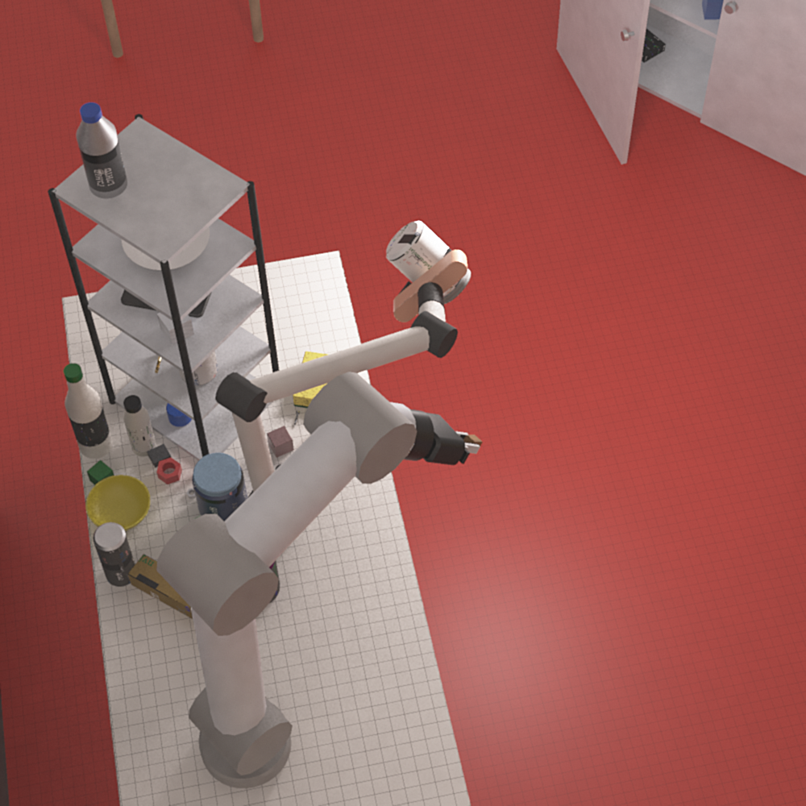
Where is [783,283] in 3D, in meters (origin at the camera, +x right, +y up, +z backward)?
(0.918, 0.288, -3.973)

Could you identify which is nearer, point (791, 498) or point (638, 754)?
point (638, 754)

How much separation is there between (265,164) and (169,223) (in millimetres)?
1770

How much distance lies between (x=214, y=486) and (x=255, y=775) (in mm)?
490

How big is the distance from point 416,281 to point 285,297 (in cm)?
45.3

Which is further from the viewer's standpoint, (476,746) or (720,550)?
(720,550)

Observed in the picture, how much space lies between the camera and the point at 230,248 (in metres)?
2.627

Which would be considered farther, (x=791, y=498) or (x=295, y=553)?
(x=791, y=498)

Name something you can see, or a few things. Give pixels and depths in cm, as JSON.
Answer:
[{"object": "block", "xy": [158, 454], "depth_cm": 290.8}]

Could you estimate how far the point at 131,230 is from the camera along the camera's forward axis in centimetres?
246.8

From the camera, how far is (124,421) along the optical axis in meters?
2.850

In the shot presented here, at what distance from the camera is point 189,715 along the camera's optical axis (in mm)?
2538

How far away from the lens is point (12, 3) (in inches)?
179.38

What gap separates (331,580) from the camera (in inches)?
109.51

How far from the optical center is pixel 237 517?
2.181 meters

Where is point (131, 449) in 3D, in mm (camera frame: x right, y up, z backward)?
(-482, -82, -2934)

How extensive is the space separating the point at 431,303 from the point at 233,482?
458mm

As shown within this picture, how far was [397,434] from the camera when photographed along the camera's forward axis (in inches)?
90.09
